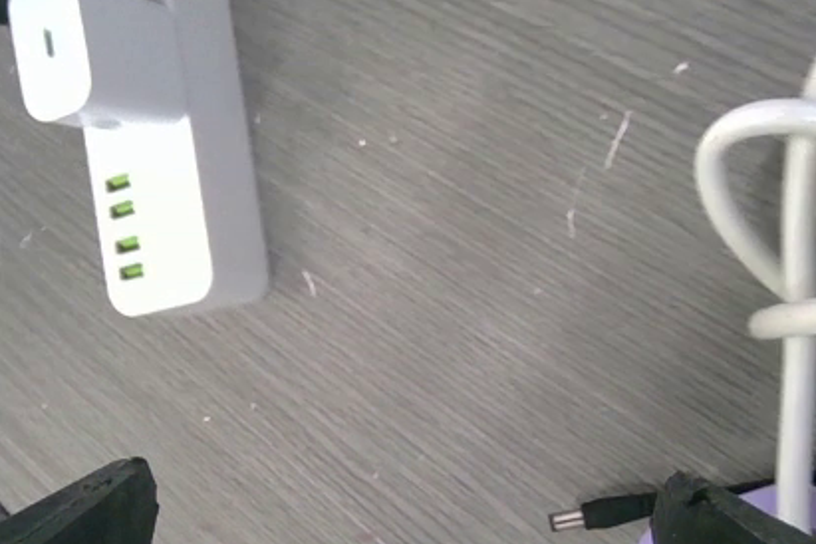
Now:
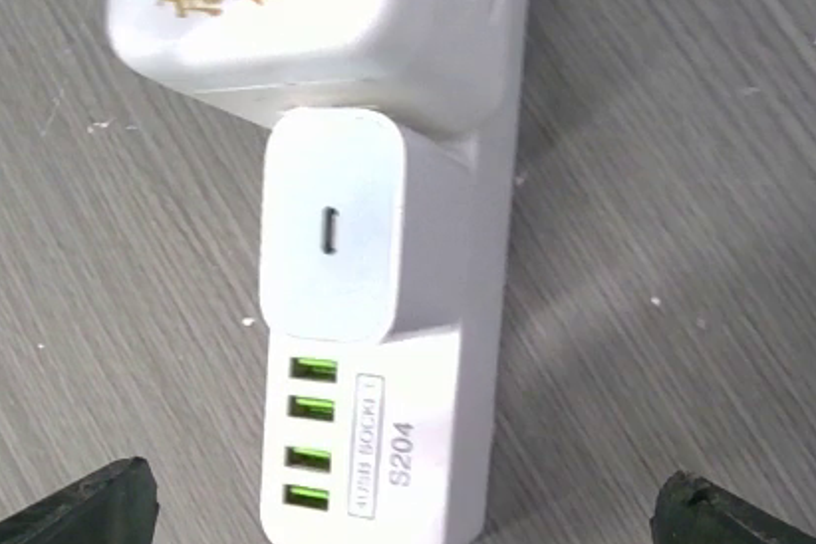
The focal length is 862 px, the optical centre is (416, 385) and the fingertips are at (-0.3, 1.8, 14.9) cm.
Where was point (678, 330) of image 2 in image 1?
[382, 152]
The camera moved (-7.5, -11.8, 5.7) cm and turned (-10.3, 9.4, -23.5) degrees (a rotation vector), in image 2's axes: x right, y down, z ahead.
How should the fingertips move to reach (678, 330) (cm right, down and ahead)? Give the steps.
Same point in image 1: (382, 152)
Lens distortion: small
Without the rotation = (382, 152) rotated by (10.3, -9.4, 23.5) degrees = (372, -48)
Shift in y = -48 - 330 = -378 px
Pixels from centre = -48 - 385 = -433 px
Depth = (focal length * move down - pixels from centre * move ahead) / shift = (862 * (-11.8) - (-433) * 5.7) / (-378) = (-10171.6 - (-2468.1)) / (-378) = -7703.5 / (-378) = 20.4 cm
Right of the camera = (x - centre x) * depth / focal length = (678 - 416) * 20.4 / 862 = 6.2 cm
Down from the camera = (y - centre y) * depth / focal length = (330 - 385) * 20.4 / 862 = -1.3 cm
Offset = (right, down, depth) - fingertips = (6.2, -1.3, 20.4) - (-0.3, 1.8, 14.9) = (6.5, -3.1, 5.5) cm
Between the fingers? no
